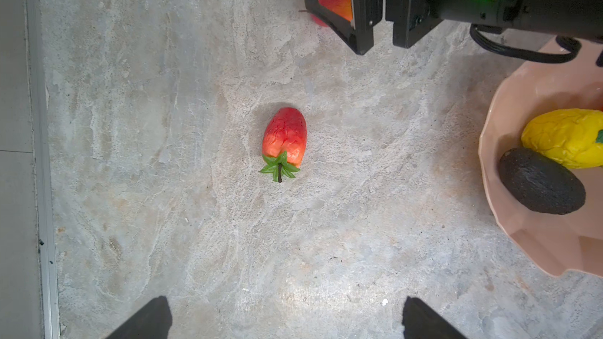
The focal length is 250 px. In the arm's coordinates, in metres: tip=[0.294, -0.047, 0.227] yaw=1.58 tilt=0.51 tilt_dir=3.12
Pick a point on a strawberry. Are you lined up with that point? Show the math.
Strawberry: pixel (286, 131)
Spot straight below the gripper: (283, 214)
Offset right in the image ≈ 0.005 m
Offset up in the image ≈ 0.091 m
Image right, in the arm's axes = (cos(yaw), sin(yaw)) = (cos(1.58), sin(1.58)) = (-0.009, 1.000)
Image up, in the arm's axes = (-sin(yaw), cos(yaw)) = (-1.000, -0.009)
Move = offset right × image right + offset up × image up = 0.005 × (-0.009, 1.000) + 0.091 × (-1.000, -0.009) = (-0.091, 0.004) m
Goal = tip + move = (0.294, -0.047) + (-0.091, 0.004) = (0.203, -0.043) m
Length of the move = √((-0.091)² + 0.004²) = 0.091 m
Lined up (within 0.02 m)? 0.091 ≥ 0.02, so no
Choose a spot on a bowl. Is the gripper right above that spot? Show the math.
Bowl: pixel (551, 86)
Spot straight below the gripper: (283, 214)
Offset right in the image ≈ 0.338 m
Offset up in the image ≈ 0.148 m
Image right, in the arm's axes = (cos(yaw), sin(yaw)) = (cos(1.58), sin(1.58)) = (-0.009, 1.000)
Image up, in the arm's axes = (-sin(yaw), cos(yaw)) = (-1.000, -0.009)
Move = offset right × image right + offset up × image up = 0.338 × (-0.009, 1.000) + 0.148 × (-1.000, -0.009) = (-0.151, 0.337) m
Goal = tip + move = (0.294, -0.047) + (-0.151, 0.337) = (0.143, 0.290) m
Length of the move = √((-0.151)² + 0.337²) = 0.369 m
Lined up (within 0.02 m)? 0.369 ≥ 0.02, so no
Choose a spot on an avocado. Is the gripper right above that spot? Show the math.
Avocado: pixel (543, 185)
Spot straight below the gripper: (283, 214)
Offset right in the image ≈ 0.294 m
Offset up in the image ≈ 0.033 m
Image right, in the arm's axes = (cos(yaw), sin(yaw)) = (cos(1.58), sin(1.58)) = (-0.009, 1.000)
Image up, in the arm's axes = (-sin(yaw), cos(yaw)) = (-1.000, -0.009)
Move = offset right × image right + offset up × image up = 0.294 × (-0.009, 1.000) + 0.033 × (-1.000, -0.009) = (-0.036, 0.294) m
Goal = tip + move = (0.294, -0.047) + (-0.036, 0.294) = (0.258, 0.247) m
Length of the move = √((-0.036)² + 0.294²) = 0.296 m
Lined up (within 0.02 m)? 0.296 ≥ 0.02, so no
